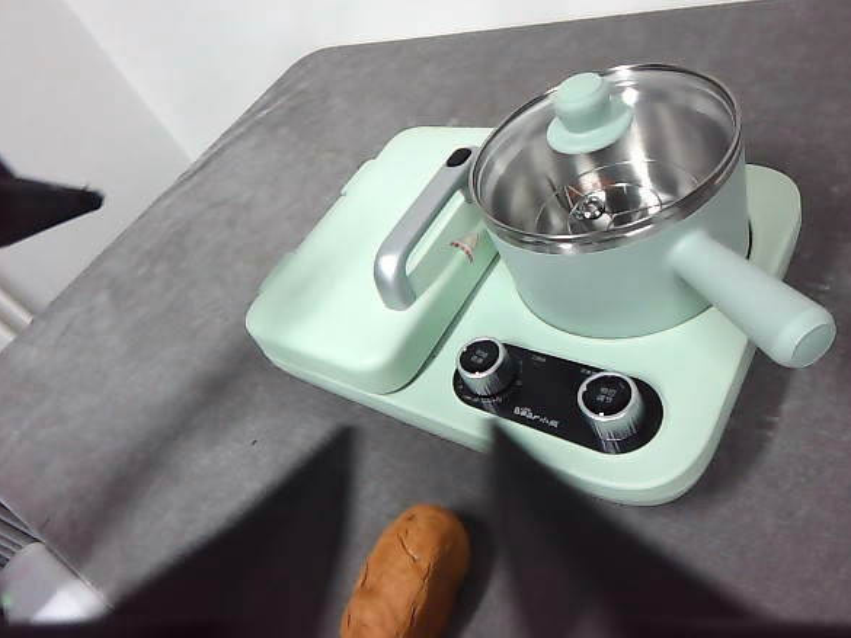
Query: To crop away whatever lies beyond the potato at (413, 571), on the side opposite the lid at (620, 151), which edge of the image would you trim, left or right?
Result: Left
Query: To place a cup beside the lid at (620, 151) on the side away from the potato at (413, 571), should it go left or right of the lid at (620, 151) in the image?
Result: Right
